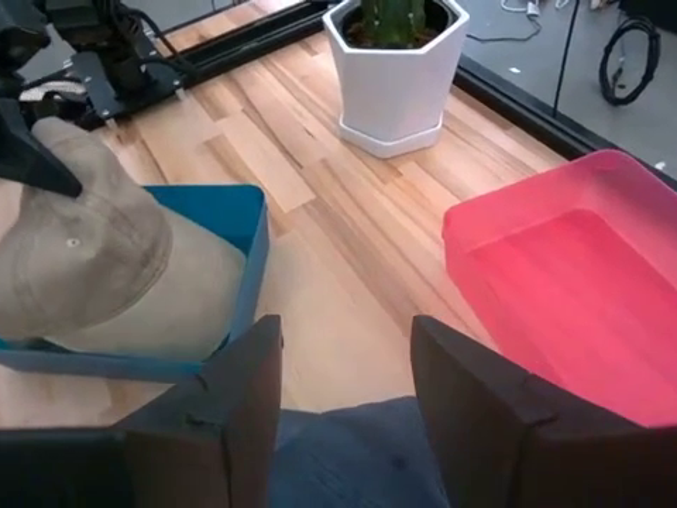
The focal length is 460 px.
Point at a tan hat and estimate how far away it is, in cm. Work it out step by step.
Position in the image: (109, 277)
Edges: (15, 223), (234, 306)
Apparent size = sqrt((234 - 15)^2 + (306 - 223)^2) = 234 px
Real size: about 17.9 cm
Depth = focal length * real size / apparent size = 460 * 17.9 / 234 = 35.2 cm
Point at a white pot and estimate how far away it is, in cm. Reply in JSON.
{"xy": [394, 79], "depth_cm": 45.3}
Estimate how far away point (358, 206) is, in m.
0.508
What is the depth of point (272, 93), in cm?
65.9
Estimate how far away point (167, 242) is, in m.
0.371
